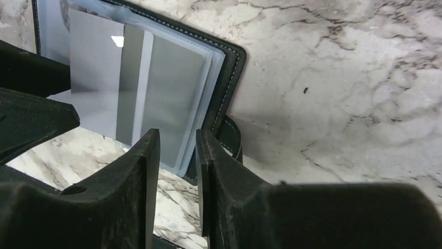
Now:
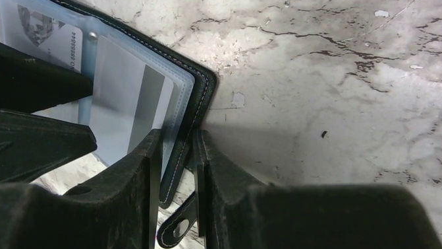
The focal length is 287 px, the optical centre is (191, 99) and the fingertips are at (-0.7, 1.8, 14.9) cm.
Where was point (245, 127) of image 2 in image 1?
[240, 91]
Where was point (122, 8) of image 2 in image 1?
out of view
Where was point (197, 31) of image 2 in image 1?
[197, 10]
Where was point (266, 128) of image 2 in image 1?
[258, 90]
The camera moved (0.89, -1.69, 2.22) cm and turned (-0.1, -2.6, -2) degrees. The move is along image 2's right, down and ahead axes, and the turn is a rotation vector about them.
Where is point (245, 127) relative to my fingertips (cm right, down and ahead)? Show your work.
Match in image 1: (240, 91)
Lens distortion: small
With the camera's turn undone = (240, 91) rotated by (0.1, 2.6, 2) degrees = (254, 92)
Parallax in y = 92 - 127 = -35 px
Pixels from centre = 92 - 99 = -7 px
Depth = (focal length * move down - pixels from centre * move ahead) / parallax = (287 * (-1.69) - (-7) * 2.22) / (-35) = (-485.03 - (-15.54)) / (-35) = -469.49 / (-35) = 13.4 cm
Right of the camera = (x - centre x) * depth / focal length = (245 - 191) * 13.4 / 287 = 2.5 cm
Down from the camera = (y - centre y) * depth / focal length = (127 - 99) * 13.4 / 287 = 1.3 cm
Offset = (right, down, depth) - fingertips = (2.5, 1.3, 13.4) - (-0.7, 1.8, 14.9) = (3.2, -0.5, -1.5) cm
Between the fingers? maybe
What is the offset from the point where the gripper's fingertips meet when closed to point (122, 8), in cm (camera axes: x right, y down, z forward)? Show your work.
Match in image 1: out of view, so can't triangulate
Depth by eye ≈ 14.9 cm
Right of the camera = (x - centre x) * depth / focal length = (122 - 191) * 14.9 / 287 = -3.6 cm
Down from the camera = (y - centre y) * depth / focal length = (8 - 99) * 14.9 / 287 = -4.7 cm
Offset = (right, down, depth) - fingertips = (-3.6, -4.7, 14.9) - (-0.7, 1.8, 14.9) = (-2.9, -6.5, 0.0) cm
Between the fingers? no
